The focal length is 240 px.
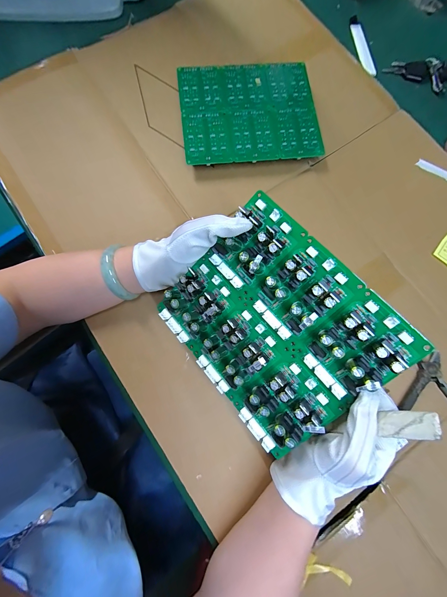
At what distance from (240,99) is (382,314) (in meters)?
0.389

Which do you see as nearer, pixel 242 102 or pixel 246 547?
pixel 246 547

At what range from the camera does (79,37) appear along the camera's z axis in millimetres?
461

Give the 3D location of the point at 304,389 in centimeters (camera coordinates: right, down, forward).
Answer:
(8.0, 8.8, 23.6)

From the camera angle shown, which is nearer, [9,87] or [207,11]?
[9,87]

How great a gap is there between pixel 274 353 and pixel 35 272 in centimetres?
29.1

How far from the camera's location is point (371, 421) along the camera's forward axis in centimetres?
20.4

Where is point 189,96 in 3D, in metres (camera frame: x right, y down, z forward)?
(-0.054, -0.318, 0.381)

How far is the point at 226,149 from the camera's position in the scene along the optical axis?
36.4 centimetres

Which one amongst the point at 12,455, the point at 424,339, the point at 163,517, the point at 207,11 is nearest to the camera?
the point at 424,339

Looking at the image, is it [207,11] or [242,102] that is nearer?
[242,102]

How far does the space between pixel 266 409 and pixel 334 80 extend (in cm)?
54.8

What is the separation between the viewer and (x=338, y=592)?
31.1 centimetres

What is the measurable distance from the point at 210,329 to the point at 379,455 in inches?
7.58

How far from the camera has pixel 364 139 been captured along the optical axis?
40.1 centimetres

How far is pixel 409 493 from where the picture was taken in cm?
30.2

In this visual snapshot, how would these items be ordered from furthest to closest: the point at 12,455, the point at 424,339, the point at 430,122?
the point at 430,122 > the point at 12,455 > the point at 424,339

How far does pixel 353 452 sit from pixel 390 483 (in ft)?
0.594

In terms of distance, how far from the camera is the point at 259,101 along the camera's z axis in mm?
383

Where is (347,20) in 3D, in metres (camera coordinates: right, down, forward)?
(0.237, -0.530, 0.461)

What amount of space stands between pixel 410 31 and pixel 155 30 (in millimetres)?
495

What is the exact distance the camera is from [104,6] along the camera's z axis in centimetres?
43.1

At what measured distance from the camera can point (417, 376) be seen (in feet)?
1.059
